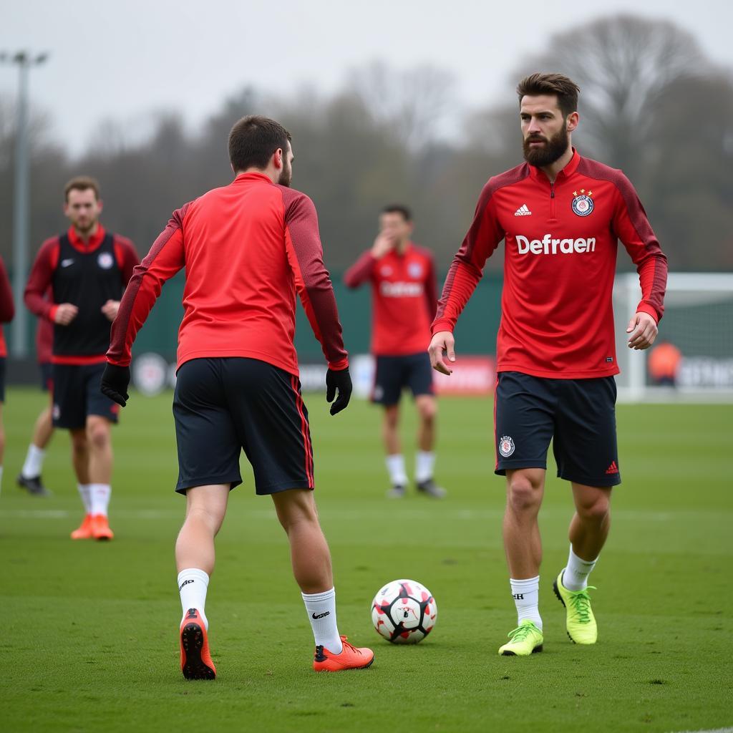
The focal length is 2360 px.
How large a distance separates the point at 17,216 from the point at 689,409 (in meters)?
23.9

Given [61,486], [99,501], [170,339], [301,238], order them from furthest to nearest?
[170,339] > [61,486] > [99,501] > [301,238]

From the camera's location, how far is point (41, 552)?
16.5m

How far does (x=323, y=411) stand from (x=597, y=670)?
144 feet

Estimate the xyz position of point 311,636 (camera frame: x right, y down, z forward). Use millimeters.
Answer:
(-266, 1292, 11328)

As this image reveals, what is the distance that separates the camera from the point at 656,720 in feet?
26.5

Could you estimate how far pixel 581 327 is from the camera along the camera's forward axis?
35.5 ft

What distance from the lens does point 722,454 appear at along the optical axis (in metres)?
35.1

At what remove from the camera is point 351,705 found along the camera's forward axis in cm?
842

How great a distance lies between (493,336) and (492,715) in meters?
67.2

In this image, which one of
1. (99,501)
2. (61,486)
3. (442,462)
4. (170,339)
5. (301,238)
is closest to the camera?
(301,238)

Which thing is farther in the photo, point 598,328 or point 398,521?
point 398,521

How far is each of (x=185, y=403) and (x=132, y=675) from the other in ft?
3.61

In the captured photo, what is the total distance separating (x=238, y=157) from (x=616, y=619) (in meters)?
3.75

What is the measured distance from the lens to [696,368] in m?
66.8

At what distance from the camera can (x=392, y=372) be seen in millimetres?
24578

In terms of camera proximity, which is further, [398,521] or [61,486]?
[61,486]

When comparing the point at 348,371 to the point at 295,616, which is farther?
the point at 295,616

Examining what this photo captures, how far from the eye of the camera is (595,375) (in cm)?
1083

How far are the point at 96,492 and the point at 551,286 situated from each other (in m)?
7.36

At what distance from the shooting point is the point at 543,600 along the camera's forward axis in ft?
44.3

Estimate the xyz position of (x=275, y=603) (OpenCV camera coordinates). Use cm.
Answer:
(-50, 131, 1308)

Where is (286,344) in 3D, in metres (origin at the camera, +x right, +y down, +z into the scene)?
(-0.32, -0.09, 9.59)
